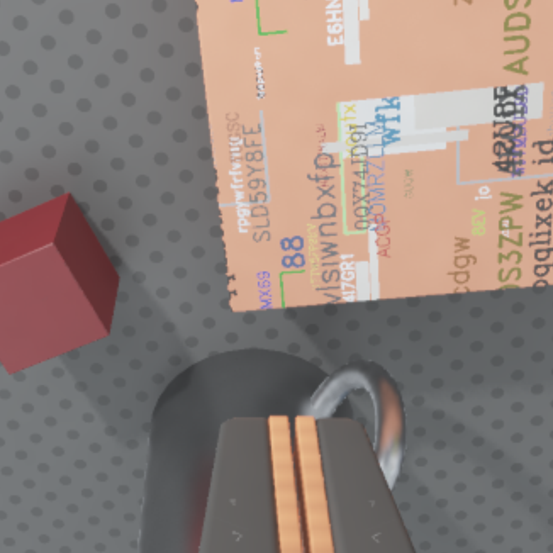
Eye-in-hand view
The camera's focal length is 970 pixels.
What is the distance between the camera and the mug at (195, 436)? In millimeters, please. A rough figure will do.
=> 347
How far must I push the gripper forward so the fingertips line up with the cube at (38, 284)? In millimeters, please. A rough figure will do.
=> 189
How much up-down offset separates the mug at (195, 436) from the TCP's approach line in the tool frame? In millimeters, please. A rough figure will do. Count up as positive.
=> -155
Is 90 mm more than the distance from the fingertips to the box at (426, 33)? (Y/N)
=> N
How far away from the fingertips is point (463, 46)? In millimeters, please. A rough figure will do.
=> 194
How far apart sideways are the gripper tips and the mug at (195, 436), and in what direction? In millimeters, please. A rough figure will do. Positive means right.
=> -14
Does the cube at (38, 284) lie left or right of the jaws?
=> left
